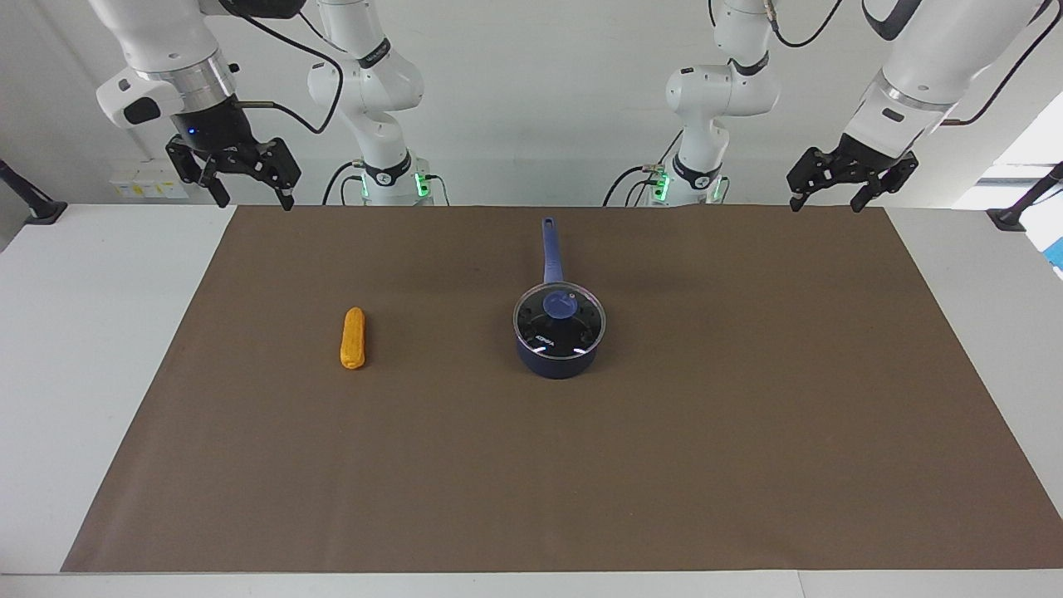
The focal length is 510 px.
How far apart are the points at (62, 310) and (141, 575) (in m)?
0.607
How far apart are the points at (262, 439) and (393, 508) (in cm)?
27.1
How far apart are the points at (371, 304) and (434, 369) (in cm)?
21.2
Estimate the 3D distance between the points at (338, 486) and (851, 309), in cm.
106.0
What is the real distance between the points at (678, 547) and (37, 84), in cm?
226.6
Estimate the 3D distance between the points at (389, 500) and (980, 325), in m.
1.216
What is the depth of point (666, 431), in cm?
91.0
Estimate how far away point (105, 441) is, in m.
0.882
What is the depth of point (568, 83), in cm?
167.8
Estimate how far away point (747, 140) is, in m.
1.862
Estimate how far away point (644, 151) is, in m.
1.905
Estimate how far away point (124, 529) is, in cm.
80.2
